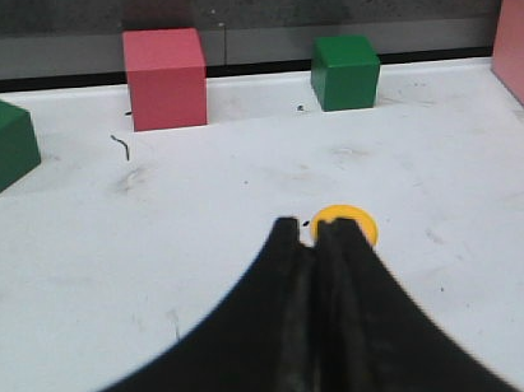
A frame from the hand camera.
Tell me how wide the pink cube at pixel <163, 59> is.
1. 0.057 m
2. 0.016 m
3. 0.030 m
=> 1. 0.057 m
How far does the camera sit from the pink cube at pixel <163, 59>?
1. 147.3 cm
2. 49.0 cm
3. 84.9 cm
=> 2. 49.0 cm
